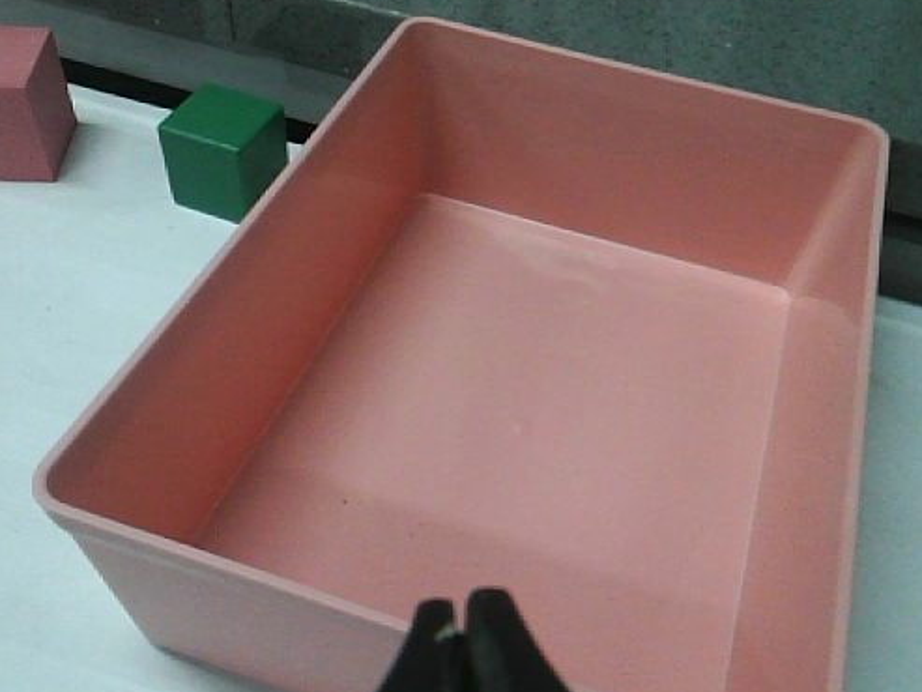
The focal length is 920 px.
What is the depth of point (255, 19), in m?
0.51
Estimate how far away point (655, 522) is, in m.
0.40
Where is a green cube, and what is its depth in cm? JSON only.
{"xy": [225, 135], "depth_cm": 48.3}
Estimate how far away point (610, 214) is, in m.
0.51
